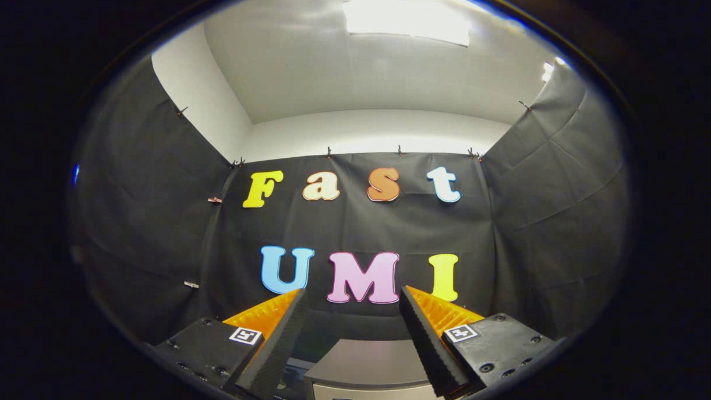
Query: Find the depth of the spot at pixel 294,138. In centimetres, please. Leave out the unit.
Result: 223.9
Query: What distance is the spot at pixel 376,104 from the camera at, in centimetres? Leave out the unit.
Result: 238.1
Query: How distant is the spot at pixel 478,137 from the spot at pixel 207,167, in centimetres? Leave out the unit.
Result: 307.9
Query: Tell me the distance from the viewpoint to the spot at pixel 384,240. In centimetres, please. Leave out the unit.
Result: 96.3
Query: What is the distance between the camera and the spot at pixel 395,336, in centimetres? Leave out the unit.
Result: 66.3
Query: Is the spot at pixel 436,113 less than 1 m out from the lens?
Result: No
